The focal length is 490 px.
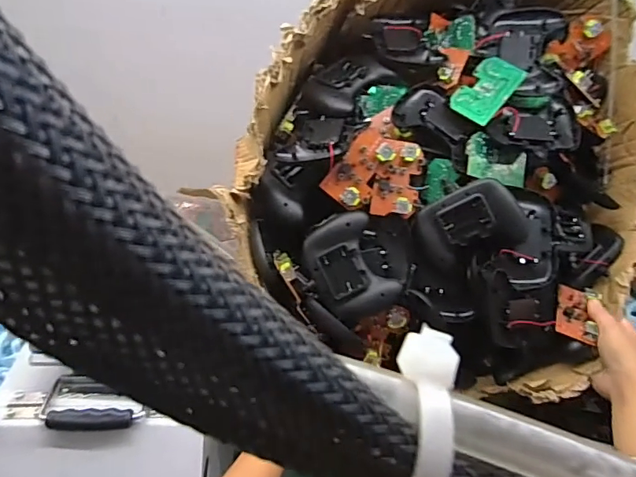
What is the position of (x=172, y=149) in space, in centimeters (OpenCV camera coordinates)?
(-67.5, -41.5, 227.6)

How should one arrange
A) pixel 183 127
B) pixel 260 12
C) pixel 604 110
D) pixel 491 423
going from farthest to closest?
pixel 183 127 > pixel 260 12 > pixel 604 110 > pixel 491 423

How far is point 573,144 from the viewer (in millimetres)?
603

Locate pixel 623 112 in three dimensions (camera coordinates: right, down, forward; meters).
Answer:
(0.446, -0.183, 0.713)

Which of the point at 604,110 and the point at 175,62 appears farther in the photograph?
the point at 175,62

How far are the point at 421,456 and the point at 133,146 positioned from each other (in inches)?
94.93

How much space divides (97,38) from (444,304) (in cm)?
204.4

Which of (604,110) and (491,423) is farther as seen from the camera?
(604,110)

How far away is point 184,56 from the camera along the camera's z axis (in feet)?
6.764

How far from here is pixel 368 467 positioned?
68 mm

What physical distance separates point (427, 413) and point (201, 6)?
2183 millimetres

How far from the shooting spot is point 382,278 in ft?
1.921

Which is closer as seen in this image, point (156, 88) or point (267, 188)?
point (267, 188)

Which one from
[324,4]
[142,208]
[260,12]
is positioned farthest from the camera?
[260,12]

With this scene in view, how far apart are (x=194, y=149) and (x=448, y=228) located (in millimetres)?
1866

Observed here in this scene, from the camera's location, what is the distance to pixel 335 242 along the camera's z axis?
57.8 centimetres

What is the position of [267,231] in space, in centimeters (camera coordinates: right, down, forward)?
(-6.6, -1.0, 64.0)

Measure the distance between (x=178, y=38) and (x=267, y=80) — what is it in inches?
66.37

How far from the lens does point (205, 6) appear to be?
1.972 m

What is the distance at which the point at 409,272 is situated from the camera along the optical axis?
58.9 centimetres

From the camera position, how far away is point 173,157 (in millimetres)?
2308

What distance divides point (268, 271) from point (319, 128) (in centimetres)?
18.9

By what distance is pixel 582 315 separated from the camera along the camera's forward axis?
593 millimetres
